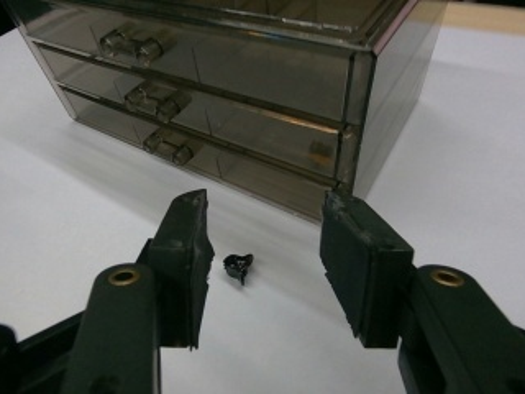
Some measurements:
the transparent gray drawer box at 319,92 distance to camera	0.135 m
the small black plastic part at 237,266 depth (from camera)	0.175 m
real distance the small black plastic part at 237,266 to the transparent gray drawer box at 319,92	0.089 m
